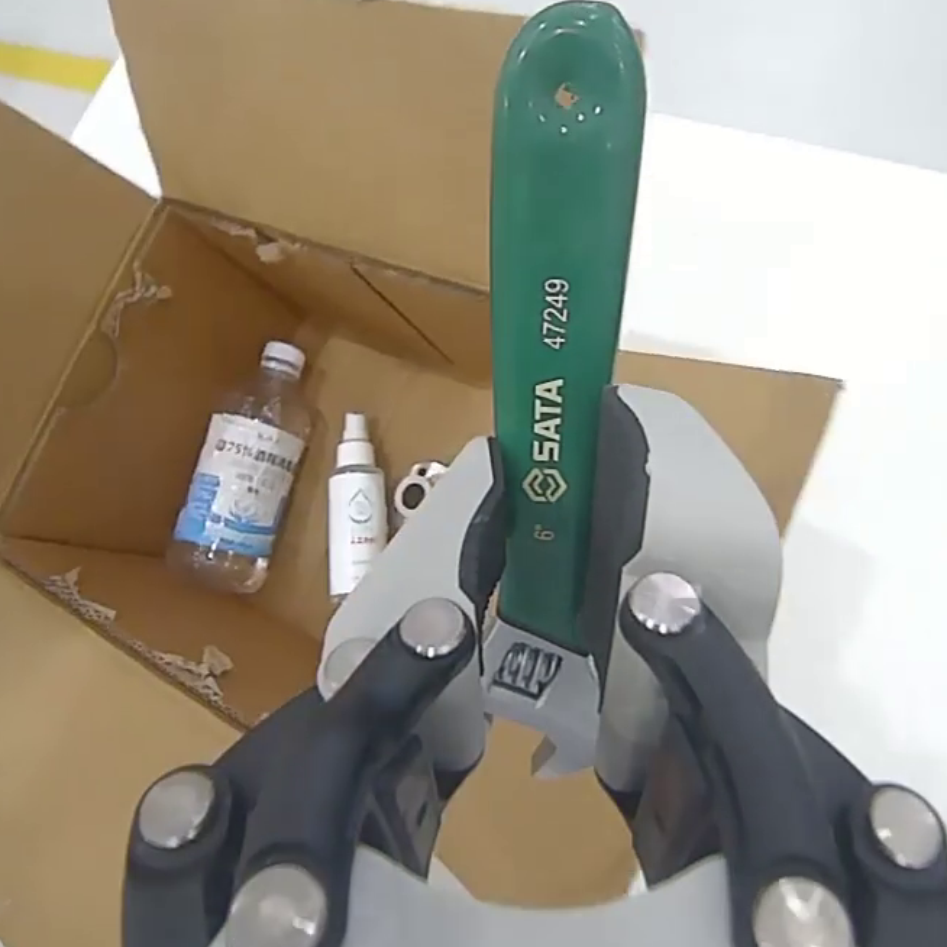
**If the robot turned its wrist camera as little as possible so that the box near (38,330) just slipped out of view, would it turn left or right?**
right

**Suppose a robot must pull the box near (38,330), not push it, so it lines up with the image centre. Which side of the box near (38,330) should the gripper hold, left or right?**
right

